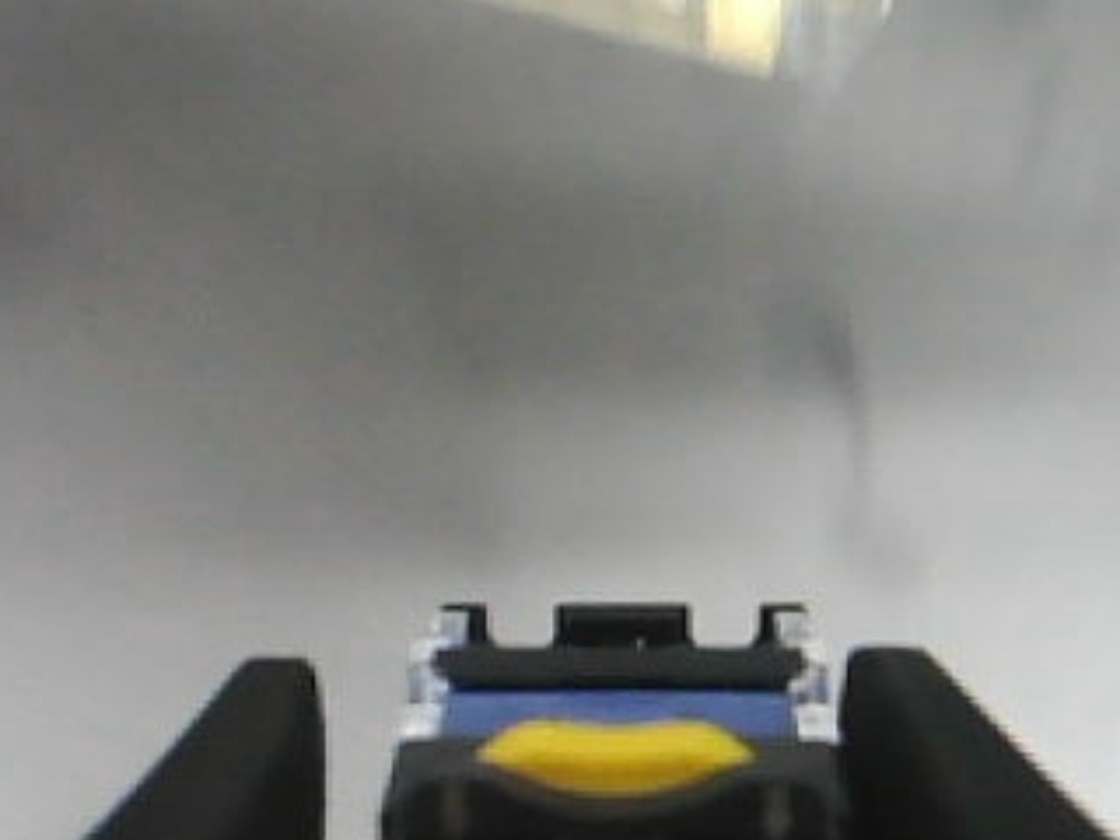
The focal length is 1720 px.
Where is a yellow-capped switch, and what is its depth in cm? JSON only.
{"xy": [649, 757], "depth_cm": 10.0}
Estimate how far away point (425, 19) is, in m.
0.209
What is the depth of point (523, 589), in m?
0.211
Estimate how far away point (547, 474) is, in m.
0.211
